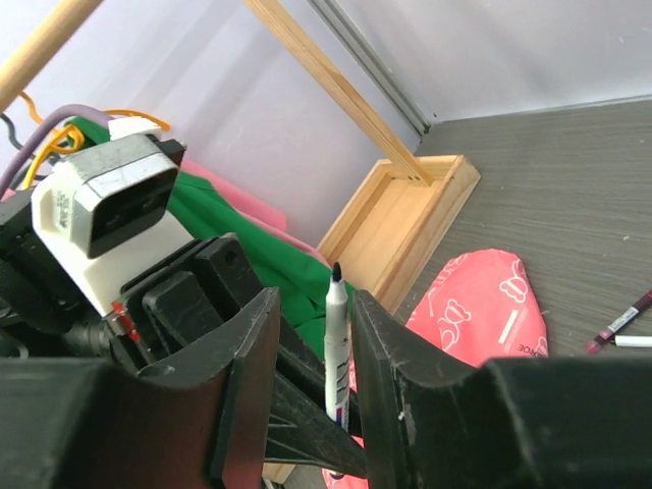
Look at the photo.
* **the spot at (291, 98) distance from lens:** 776 millimeters.
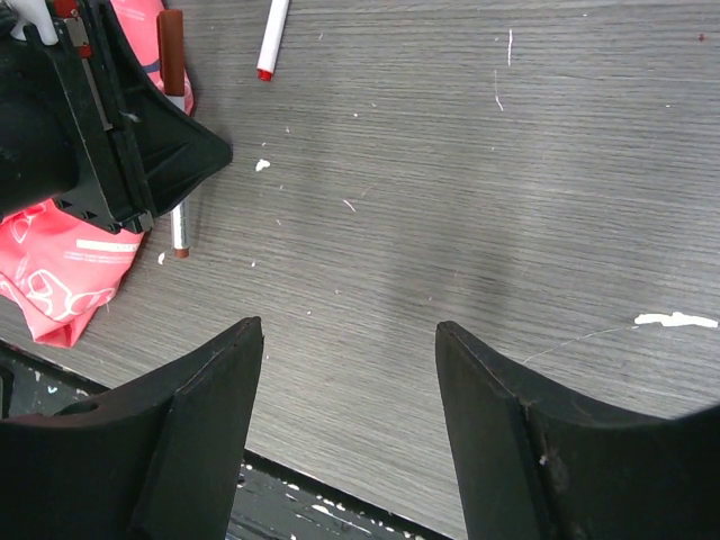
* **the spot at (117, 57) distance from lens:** 187 millimeters.
